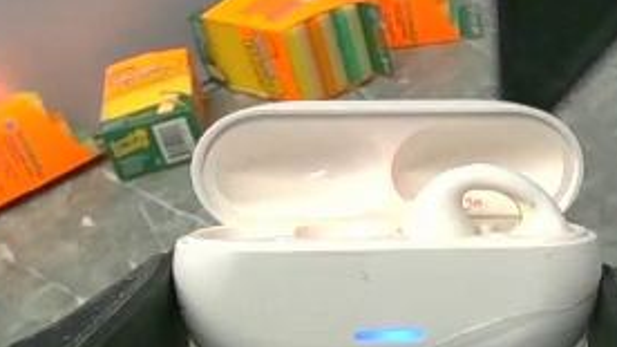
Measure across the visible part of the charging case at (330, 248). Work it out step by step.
Actual size ~ 6.4 cm
Endpoints: (175, 248), (597, 248)
Apparent size = 597 - 175 = 422 px
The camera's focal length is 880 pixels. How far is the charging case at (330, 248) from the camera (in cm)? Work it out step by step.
Distance from the camera = focal length * actual size / apparent size = 880 * 6.4 / 422 = 13.3 cm
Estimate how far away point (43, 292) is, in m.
0.59
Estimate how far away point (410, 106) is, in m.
0.14
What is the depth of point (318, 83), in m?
0.73
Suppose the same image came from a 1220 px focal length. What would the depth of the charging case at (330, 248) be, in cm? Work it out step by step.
Distance from the camera = focal length * actual size / apparent size = 1220 * 6.4 / 422 = 18.5 cm
